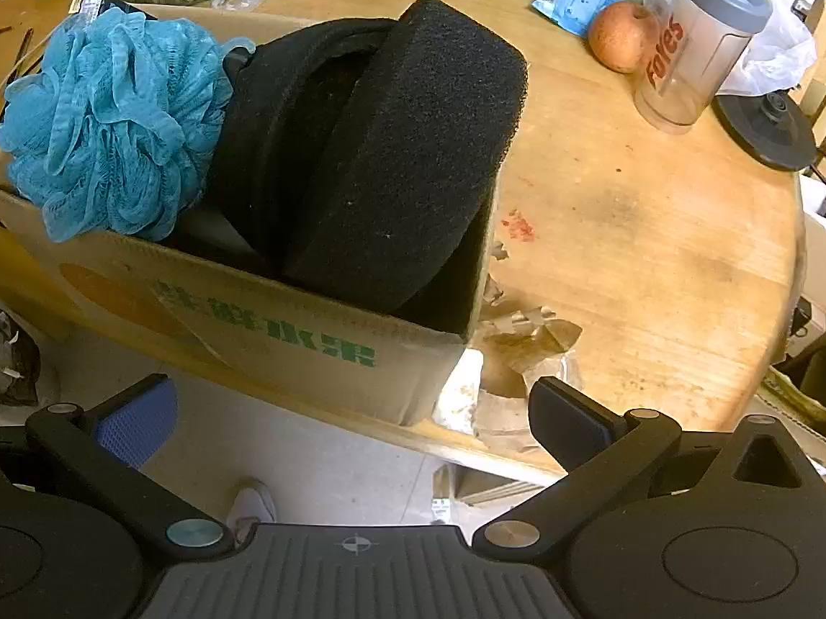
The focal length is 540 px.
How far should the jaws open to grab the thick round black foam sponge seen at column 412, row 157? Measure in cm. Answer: Side to side, the width of the thick round black foam sponge seen at column 412, row 157 is about 5.2 centimeters.
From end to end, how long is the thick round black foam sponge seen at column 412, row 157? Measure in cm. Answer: The longest side of the thick round black foam sponge seen at column 412, row 157 is approximately 10.9 centimeters.
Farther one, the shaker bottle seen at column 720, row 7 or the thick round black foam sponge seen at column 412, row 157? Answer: Between the shaker bottle seen at column 720, row 7 and the thick round black foam sponge seen at column 412, row 157, the more distant from the lens is the shaker bottle.
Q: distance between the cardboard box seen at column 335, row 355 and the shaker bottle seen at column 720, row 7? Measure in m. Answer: The distance separating the cardboard box seen at column 335, row 355 and the shaker bottle seen at column 720, row 7 is roughly 0.394 meters.
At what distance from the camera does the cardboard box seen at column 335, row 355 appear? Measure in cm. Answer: In this image, the depth of the cardboard box seen at column 335, row 355 is roughly 24.5 centimeters.
